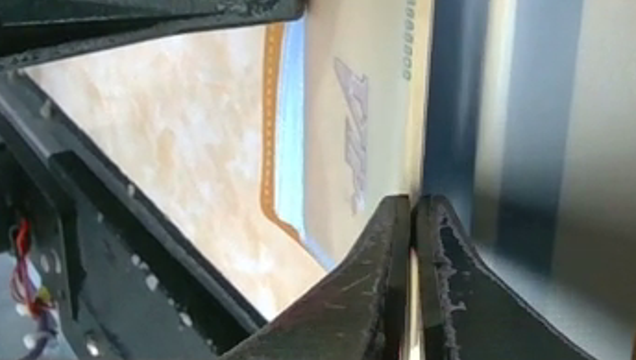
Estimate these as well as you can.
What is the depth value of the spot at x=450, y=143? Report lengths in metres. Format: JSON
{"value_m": 0.145}
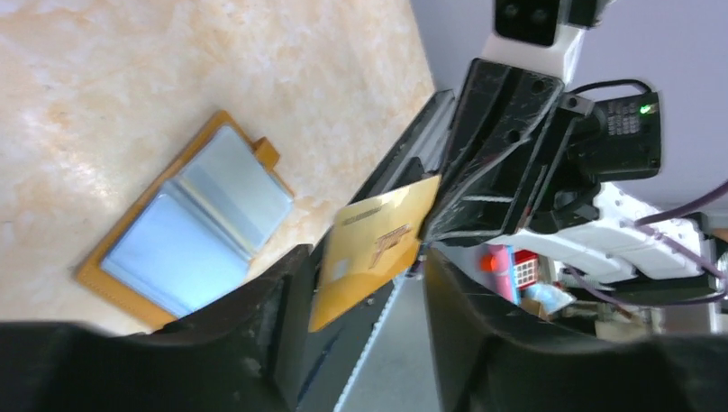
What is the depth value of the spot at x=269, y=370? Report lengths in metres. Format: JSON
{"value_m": 0.084}
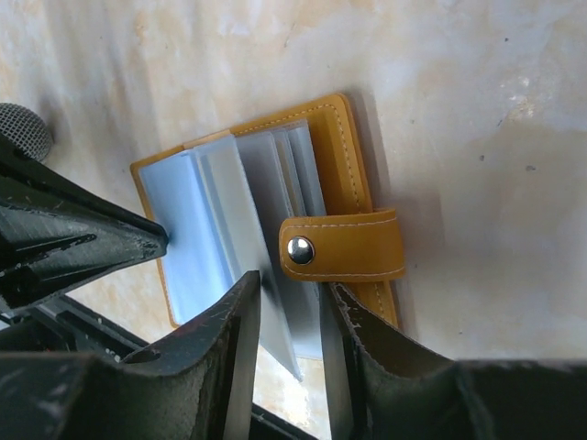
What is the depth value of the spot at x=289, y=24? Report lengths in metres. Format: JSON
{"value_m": 0.141}
